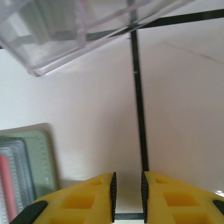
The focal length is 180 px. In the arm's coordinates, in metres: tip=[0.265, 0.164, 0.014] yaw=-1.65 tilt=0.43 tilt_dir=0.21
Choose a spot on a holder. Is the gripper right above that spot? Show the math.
Holder: at (46, 154)
Spot straight below the gripper: (130, 177)
Offset right in the image ≈ -0.046 m
Offset up in the image ≈ 0.012 m
Image right, in the arm's axes = (cos(yaw), sin(yaw)) = (cos(-1.65), sin(-1.65)) = (-0.079, -0.997)
Image up, in the arm's axes = (-sin(yaw), cos(yaw)) = (0.997, -0.079)
Move = offset right * image right + offset up * image up = -0.046 * (-0.079, -0.997) + 0.012 * (0.997, -0.079) = (0.016, 0.045) m
Target = tip + move = (0.265, 0.164) + (0.016, 0.045) = (0.281, 0.209) m
Length of the move = sqrt(0.016^2 + 0.045^2) = 0.048 m
Lined up (within 0.02 m)? 0.048 >= 0.02, so no
